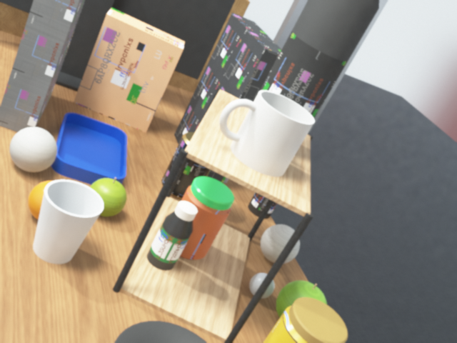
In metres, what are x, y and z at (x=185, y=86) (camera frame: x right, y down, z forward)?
(-0.120, -0.236, 1.549)

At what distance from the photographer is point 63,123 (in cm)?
102.7

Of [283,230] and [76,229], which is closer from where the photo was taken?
[76,229]

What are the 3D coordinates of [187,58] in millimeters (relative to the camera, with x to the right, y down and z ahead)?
(-97, -266, 1315)

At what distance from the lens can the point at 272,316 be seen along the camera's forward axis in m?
0.87

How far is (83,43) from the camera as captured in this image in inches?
48.44

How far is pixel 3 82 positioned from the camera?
1.11m

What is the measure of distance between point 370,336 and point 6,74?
1.61m

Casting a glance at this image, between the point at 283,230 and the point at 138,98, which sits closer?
the point at 283,230

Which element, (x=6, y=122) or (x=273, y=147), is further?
(x=6, y=122)

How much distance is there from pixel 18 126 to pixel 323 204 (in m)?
2.18

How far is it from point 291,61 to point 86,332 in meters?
0.43

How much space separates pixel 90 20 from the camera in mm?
1207

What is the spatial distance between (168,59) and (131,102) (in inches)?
4.86

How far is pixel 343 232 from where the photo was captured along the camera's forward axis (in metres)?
2.77

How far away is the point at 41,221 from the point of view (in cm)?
72.4

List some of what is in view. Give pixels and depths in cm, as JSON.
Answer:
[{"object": "tray", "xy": [90, 150], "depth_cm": 103.6}, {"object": "jar", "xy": [207, 215], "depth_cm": 83.8}]

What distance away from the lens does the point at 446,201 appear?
4.01 meters
